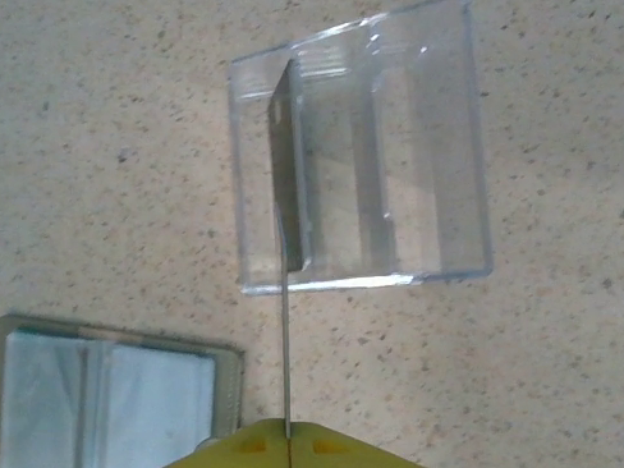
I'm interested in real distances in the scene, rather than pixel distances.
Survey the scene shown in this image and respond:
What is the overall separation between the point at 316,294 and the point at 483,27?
0.15m

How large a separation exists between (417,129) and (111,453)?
0.23 metres

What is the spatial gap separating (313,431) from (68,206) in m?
0.26

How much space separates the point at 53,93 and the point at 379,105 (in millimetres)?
197

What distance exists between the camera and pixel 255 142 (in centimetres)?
26.8

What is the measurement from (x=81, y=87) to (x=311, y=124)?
0.475ft

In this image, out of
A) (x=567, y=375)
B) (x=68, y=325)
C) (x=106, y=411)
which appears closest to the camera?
(x=567, y=375)

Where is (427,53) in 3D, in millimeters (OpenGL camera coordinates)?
(56, 88, -251)

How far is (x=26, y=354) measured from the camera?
0.897ft

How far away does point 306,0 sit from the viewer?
267mm

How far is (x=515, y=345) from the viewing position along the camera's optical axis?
0.759 feet

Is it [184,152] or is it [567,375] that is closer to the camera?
[567,375]

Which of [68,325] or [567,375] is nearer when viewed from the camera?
[567,375]

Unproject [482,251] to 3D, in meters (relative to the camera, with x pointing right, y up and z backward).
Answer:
(0.079, -0.008, -0.237)

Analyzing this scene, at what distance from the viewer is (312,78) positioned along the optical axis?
10.33 inches

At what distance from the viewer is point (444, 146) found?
0.805 ft

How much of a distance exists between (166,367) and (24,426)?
0.10m

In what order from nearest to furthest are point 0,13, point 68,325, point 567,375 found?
point 567,375 < point 68,325 < point 0,13

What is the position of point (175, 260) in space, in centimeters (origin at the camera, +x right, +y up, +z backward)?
(-7.5, -1.5, -27.3)

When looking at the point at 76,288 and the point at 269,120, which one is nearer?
the point at 269,120

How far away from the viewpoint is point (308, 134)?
0.26 metres

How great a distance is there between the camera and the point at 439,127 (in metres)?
0.25

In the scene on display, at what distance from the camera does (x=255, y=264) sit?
0.860 feet
